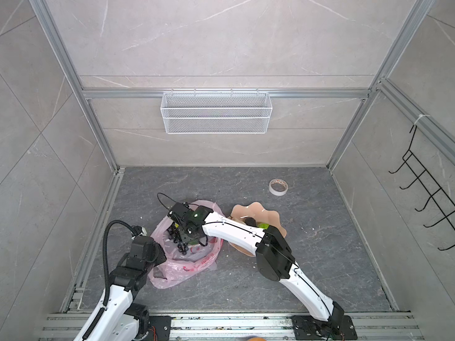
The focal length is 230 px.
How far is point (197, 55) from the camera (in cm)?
83.3
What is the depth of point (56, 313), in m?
0.825
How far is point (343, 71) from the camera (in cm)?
88.5
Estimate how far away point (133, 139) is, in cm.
112.8
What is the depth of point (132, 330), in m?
0.615
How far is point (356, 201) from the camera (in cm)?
109.3
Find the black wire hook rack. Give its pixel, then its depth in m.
(415, 165), 0.757 m
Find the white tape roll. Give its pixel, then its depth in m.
(271, 191), 1.109 m
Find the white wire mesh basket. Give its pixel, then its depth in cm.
(181, 117), 89.4 cm
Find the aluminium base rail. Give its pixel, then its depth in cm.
(56, 329), 76.3 cm
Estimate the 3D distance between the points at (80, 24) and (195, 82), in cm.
42.0
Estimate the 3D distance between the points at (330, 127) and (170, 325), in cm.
107.7
